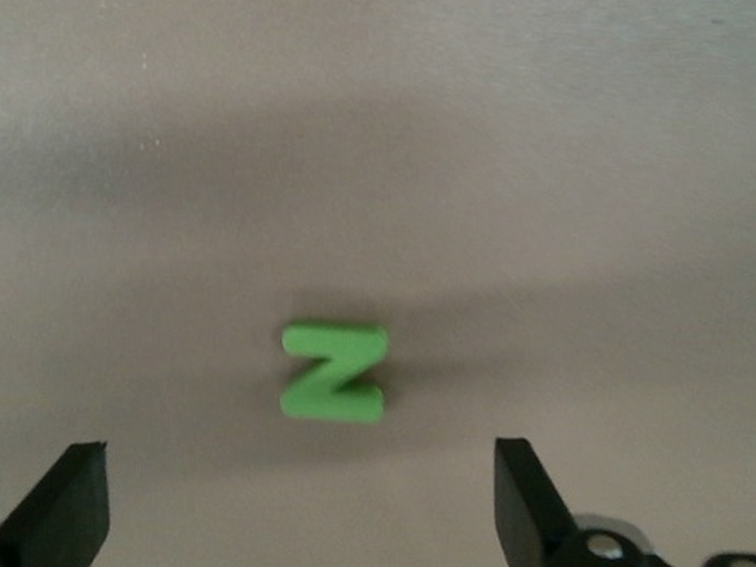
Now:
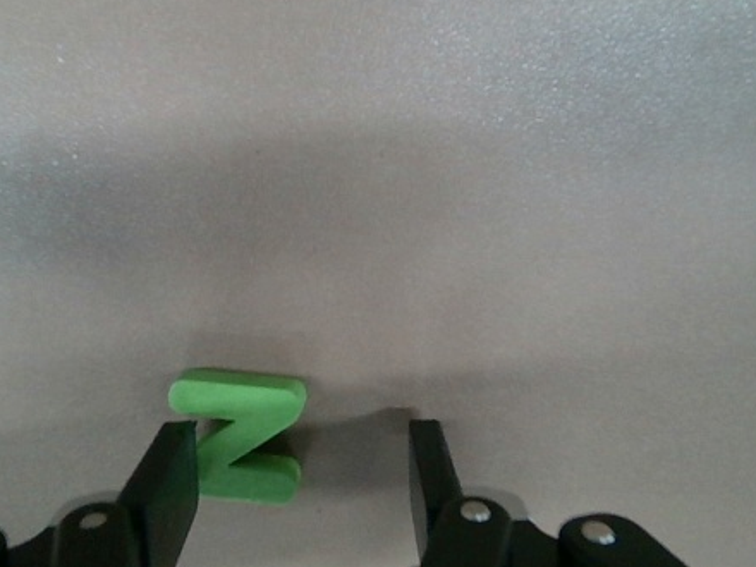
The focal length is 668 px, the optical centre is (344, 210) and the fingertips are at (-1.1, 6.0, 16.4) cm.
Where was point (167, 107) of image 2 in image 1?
[230, 101]
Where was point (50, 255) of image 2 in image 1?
[142, 220]
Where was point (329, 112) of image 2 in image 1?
[357, 104]
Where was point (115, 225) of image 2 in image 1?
[192, 195]
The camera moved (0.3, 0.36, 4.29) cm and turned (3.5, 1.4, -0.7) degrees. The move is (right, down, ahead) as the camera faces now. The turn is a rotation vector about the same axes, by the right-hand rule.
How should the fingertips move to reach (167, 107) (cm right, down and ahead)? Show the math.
Same point in image 1: (230, 101)
Lens distortion: small
Corrected for the turn = (230, 101) rotated by (-3.5, -1.4, 0.7) degrees = (215, 141)
Disparity in x = 215 − 167 = 48 px
Pixels from centre = 215 − 344 = -129 px
Depth = (focal length × move right − pixels from centre × move ahead) / disparity = (668 × 0.3 − (-129) × 4.29) / 48 = (200.4 − (-553.41)) / 48 = 753.81 / 48 = 15.7 cm
Right of the camera = (x − centre x) × depth / focal length = (167 − 344) × 15.7 / 668 = -4.2 cm
Down from the camera = (y − centre y) × depth / focal length = (107 − 210) × 15.7 / 668 = -2.4 cm
Offset = (right, down, depth) − fingertips = (-4.2, -2.4, 15.7) − (-1.1, 6.0, 16.4) = (-3.1, -8.4, -0.7) cm
Would closing now pinch that exact spot? no
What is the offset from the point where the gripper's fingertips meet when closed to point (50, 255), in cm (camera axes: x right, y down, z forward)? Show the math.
Same point in image 1: (142, 220)
Lens distortion: small
Corrected for the turn = (142, 220) rotated by (-3.5, -1.4, 0.7) degrees = (123, 259)
Disparity in x = 123 − 50 = 73 px
Pixels from centre = 123 − 344 = -221 px
Depth = (focal length × move right − pixels from centre × move ahead) / disparity = (668 × 0.3 − (-221) × 4.29) / 73 = (200.4 − (-948.09)) / 73 = 1148.49 / 73 = 15.7 cm
Right of the camera = (x − centre x) × depth / focal length = (50 − 344) × 15.7 / 668 = -6.9 cm
Down from the camera = (y − centre y) × depth / focal length = (255 − 210) × 15.7 / 668 = 1.1 cm
Offset = (right, down, depth) − fingertips = (-6.9, 1.1, 15.7) − (-1.1, 6.0, 16.4) = (-5.8, -4.9, -0.7) cm
Would closing now pinch that exact spot? no
